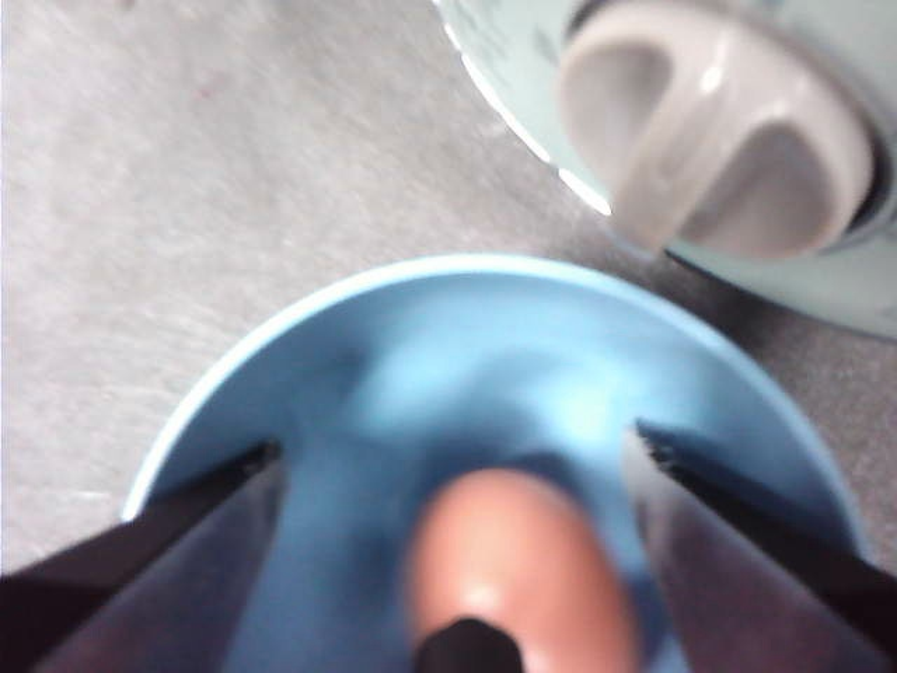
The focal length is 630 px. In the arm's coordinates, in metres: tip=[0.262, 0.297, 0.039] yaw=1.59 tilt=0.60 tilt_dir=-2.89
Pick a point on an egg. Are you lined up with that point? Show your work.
Egg: pixel (506, 554)
Going straight down, the gripper lands at: (468, 457)
Offset right in the picture: about 0.011 m
Offset up in the picture: about -0.018 m
Picture right, in the arm's axes = (cos(yaw), sin(yaw)) = (cos(1.59), sin(1.59)) = (-0.019, 1.000)
Picture up, in the arm's axes = (-sin(yaw), cos(yaw)) = (-1.000, -0.019)
Move = offset right * picture right + offset up * picture up = 0.011 * (-0.019, 1.000) + (-0.018) * (-1.000, -0.019) = (0.018, 0.011) m
New position = tip + move = (0.262, 0.297) + (0.018, 0.011) = (0.280, 0.308) m
Length of the move = sqrt(0.018^2 + 0.011^2) = 0.021 m
Lined up (within 0.02 m)? 0.021 >= 0.02, so no
